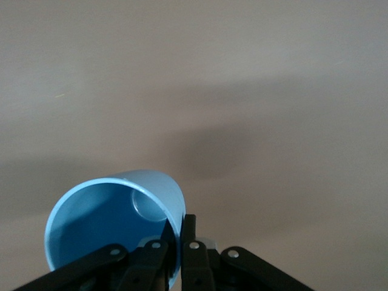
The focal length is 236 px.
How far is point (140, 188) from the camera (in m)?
0.131
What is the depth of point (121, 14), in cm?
30.2
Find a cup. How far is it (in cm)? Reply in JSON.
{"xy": [114, 212], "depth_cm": 19.0}
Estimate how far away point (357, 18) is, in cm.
38.6
